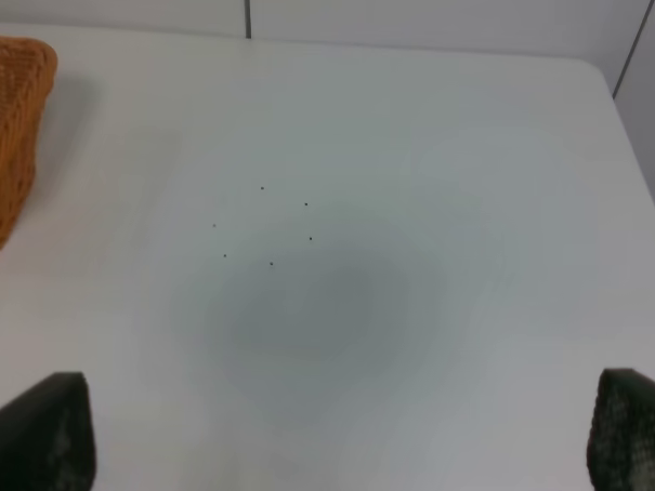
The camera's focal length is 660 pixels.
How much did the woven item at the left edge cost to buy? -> The photo doesn't show its price, so I can't tell.
What's the distance to the basket seen at (1, 140) from the camera position? -> ~17.4 in.
Work out how far point (133, 347) is from the basket seen at (1, 140). -> ~6.5 in.
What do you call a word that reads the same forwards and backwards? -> It is called a palindrome.
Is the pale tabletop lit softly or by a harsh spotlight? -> It is lit softly, with only faint, blurry shadows and reflections.
For this image, is point (482, 468) less than 11 in away from the camera? -> Nope.
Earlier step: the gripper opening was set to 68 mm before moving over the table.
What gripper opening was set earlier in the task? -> 68 mm
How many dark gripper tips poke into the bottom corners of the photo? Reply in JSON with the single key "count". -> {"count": 2}
